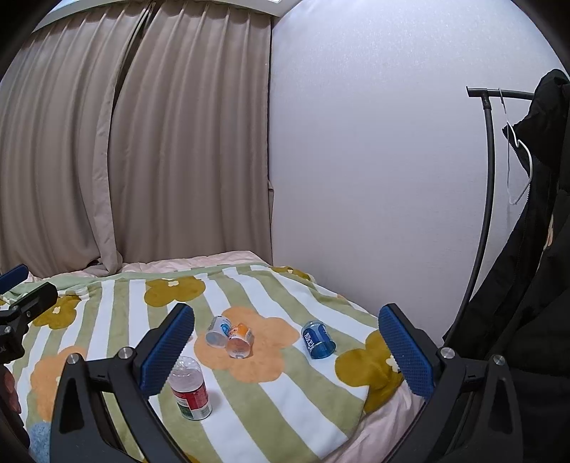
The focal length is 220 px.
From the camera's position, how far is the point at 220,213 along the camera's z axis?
4.044ft

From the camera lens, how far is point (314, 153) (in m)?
0.94

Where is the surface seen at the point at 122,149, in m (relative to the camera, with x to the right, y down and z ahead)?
(-0.845, -0.491, 0.830)

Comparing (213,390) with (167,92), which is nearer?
(213,390)

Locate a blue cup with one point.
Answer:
(318, 339)

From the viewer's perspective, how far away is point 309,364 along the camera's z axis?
45.2 cm

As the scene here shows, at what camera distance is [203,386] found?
0.28 m

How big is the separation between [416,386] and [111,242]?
3.452 feet

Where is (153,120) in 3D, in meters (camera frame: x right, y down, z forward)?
(-0.700, -0.651, 0.876)

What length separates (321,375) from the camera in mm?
418

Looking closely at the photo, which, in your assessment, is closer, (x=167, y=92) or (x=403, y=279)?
(x=403, y=279)

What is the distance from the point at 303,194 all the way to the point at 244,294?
1.917 ft

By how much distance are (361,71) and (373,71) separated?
6.2 centimetres

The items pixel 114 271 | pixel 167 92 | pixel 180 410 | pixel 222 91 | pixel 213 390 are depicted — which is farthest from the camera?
pixel 222 91

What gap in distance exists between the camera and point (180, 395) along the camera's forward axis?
250mm

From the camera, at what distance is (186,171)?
1061mm

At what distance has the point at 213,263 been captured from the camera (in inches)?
43.58

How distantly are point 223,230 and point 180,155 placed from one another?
0.51 metres
